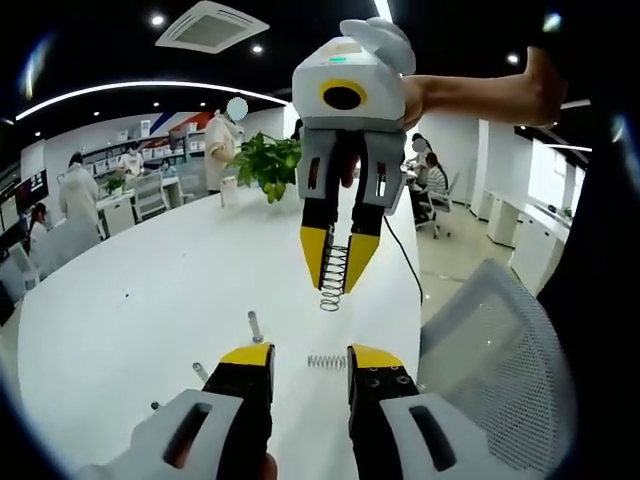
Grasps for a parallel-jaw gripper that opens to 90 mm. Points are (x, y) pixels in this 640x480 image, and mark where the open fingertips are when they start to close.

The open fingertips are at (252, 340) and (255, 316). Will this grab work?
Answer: Yes

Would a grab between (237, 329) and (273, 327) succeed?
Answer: Yes

